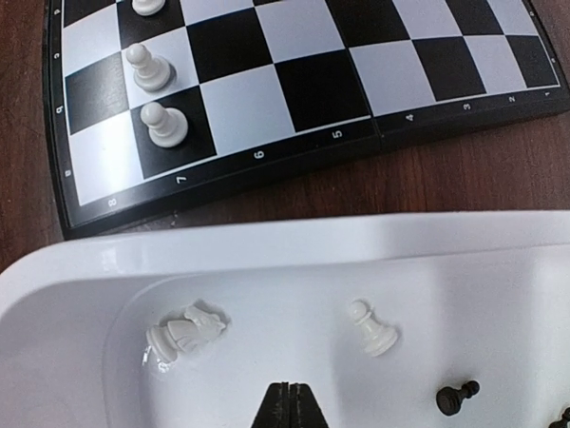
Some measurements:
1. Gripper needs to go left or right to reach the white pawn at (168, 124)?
left
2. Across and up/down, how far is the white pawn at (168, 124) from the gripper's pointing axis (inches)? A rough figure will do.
left: 2 inches, up: 3 inches
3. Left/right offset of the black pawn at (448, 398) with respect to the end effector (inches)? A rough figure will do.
right: 3 inches
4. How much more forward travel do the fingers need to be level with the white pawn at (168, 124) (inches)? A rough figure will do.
2 inches
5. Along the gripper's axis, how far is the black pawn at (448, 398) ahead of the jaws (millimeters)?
22 millimeters
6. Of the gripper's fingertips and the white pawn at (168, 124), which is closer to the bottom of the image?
the gripper's fingertips
